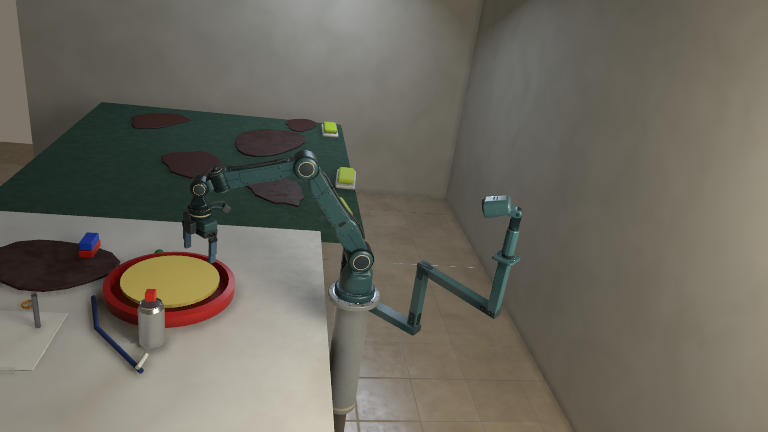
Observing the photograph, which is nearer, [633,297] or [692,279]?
[692,279]

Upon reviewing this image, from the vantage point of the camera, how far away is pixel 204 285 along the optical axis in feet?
6.757

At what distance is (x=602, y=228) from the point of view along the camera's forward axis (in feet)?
8.872

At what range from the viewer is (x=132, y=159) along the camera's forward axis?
3.156 meters

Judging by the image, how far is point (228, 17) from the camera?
14.622 feet

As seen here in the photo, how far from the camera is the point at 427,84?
487.6 centimetres

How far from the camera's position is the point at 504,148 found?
13.070 ft

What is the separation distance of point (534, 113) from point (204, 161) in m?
1.952

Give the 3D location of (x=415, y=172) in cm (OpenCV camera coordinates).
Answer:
(28.0, -38.7, 520.2)

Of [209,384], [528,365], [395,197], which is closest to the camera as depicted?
[209,384]

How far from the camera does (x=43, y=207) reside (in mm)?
2531

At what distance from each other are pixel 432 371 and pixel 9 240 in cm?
203.5

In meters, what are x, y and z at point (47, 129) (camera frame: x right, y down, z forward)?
(-2.666, -0.685, 4.639)

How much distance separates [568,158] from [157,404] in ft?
7.599

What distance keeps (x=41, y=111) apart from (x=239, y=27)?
1690mm

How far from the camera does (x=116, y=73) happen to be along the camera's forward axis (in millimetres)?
4526

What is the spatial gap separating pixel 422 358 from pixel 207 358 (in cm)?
162.2

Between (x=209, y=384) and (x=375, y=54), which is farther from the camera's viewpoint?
(x=375, y=54)

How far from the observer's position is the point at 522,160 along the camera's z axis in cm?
366.8

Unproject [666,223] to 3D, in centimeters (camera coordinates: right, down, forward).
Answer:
(109.0, 2.9, 225.8)

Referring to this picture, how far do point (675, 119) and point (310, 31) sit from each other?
10.081 feet

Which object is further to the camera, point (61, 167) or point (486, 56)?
point (486, 56)

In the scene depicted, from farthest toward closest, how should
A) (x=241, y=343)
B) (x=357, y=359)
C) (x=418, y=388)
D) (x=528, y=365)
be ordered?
1. (x=528, y=365)
2. (x=418, y=388)
3. (x=357, y=359)
4. (x=241, y=343)
